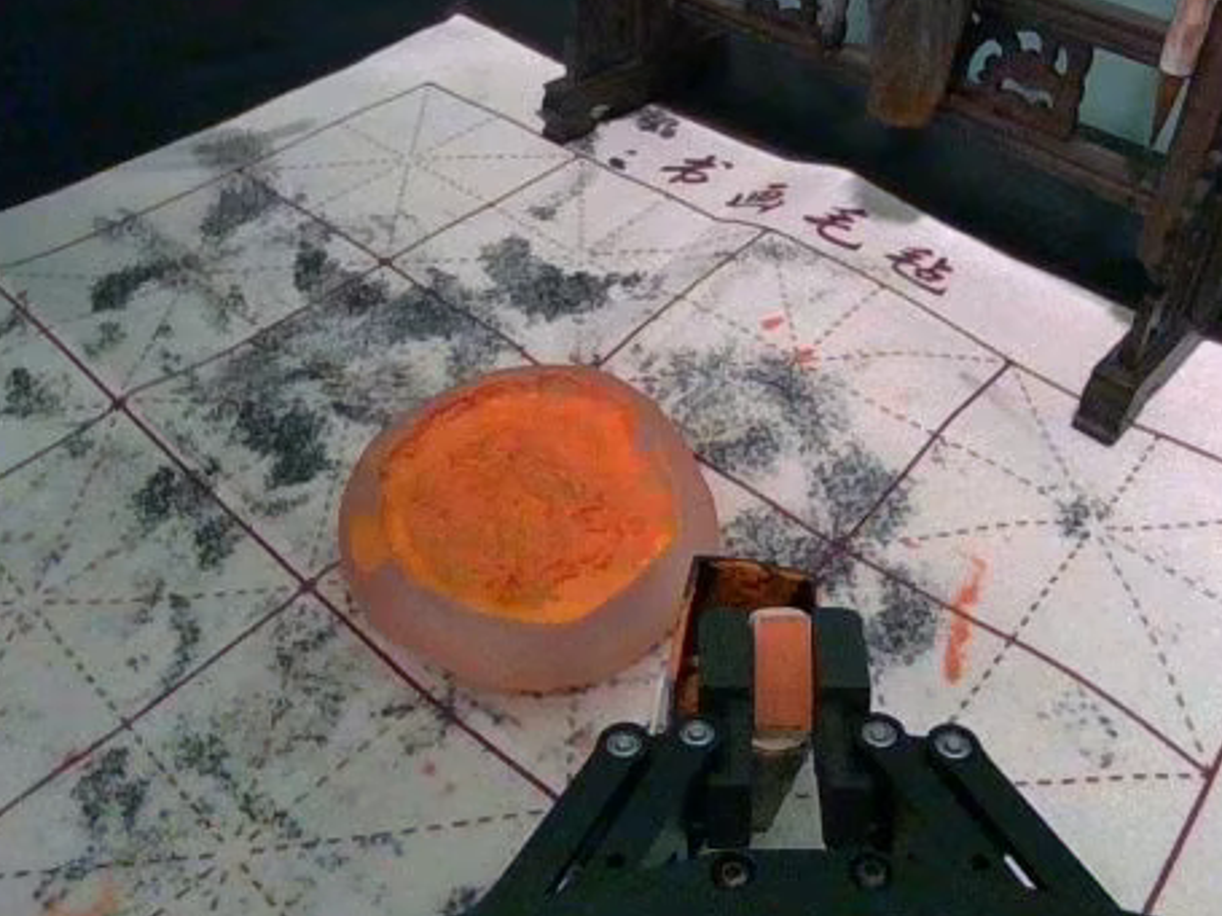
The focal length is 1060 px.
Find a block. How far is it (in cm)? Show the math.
Position in the image: (782, 672)
Edge pixels: (782, 608), (782, 750)
Size in pixels = 750 - 608 = 142 px
Actual size: about 1.9 cm
Depth = focal length * actual size / size in pixels = 1060 * 1.9 / 142 = 14.2 cm
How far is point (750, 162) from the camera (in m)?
0.419
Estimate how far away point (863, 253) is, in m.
0.369
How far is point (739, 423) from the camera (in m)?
0.306
